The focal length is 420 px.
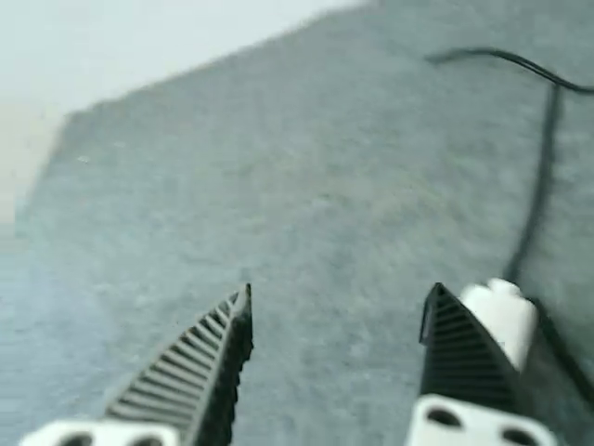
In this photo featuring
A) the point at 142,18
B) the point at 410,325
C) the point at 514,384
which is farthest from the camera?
the point at 142,18

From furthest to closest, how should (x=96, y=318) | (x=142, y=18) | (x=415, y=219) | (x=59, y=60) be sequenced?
(x=59, y=60) > (x=142, y=18) > (x=96, y=318) > (x=415, y=219)

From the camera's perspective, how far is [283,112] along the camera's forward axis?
0.365 metres

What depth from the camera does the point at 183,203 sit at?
35.3 centimetres

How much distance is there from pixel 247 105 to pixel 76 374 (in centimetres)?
26.1

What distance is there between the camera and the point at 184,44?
1.609 ft

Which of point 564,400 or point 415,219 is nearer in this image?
point 564,400

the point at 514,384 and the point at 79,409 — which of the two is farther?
the point at 79,409

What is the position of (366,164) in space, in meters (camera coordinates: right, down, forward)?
(0.051, -0.042, 0.297)

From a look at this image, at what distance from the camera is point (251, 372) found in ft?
0.811

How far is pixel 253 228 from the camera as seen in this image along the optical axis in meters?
0.307

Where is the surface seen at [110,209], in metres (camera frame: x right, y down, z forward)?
(-0.170, -0.013, 0.390)

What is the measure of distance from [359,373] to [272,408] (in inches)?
2.06

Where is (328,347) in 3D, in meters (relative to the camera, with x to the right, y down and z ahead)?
(0.019, 0.069, 0.237)

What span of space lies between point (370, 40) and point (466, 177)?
0.177 metres

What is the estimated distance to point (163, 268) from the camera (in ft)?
1.055

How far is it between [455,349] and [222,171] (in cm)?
28.8

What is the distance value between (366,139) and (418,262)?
0.359ft

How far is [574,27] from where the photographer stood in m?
0.289

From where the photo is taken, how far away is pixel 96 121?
0.495 m

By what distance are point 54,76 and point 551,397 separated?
0.629 meters

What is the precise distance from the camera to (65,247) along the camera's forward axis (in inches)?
15.17

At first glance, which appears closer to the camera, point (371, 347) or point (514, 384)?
point (514, 384)
